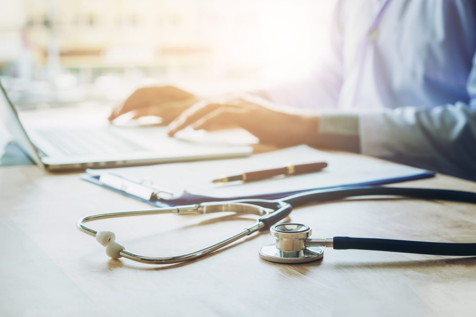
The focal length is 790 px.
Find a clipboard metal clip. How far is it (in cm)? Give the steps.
Position in the image: (137, 187)
Edge pixels: (99, 177), (179, 195)
Span in pixels = sqrt((179 - 99)^2 + (195 - 177)^2) = 82 px
Actual span ≈ 6.9 cm
Depth = focal length * actual span / span in pixels = 790 * 6.9 / 82 = 66.5 cm
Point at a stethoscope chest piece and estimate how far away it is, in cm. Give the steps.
Position in the image: (291, 245)
Edge pixels: (261, 247), (323, 249)
Span in pixels = sqrt((323 - 261)^2 + (249 - 247)^2) = 62 px
Actual span ≈ 4.1 cm
Depth = focal length * actual span / span in pixels = 790 * 4.1 / 62 = 52.2 cm
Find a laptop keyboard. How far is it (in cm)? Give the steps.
Position in the image: (88, 141)
Edge pixels: (39, 133), (145, 149)
Span in pixels = sqrt((145 - 39)^2 + (149 - 133)^2) = 107 px
Actual span ≈ 12.4 cm
Depth = focal length * actual span / span in pixels = 790 * 12.4 / 107 = 91.6 cm
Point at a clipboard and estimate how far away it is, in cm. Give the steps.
Position in the image: (251, 188)
Edge pixels: (82, 178), (429, 171)
Span in pixels = sqrt((429 - 82)^2 + (178 - 171)^2) = 347 px
Actual span ≈ 32.3 cm
Depth = focal length * actual span / span in pixels = 790 * 32.3 / 347 = 73.5 cm
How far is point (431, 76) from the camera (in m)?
1.052
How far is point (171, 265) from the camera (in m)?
0.513
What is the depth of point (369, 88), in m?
1.131
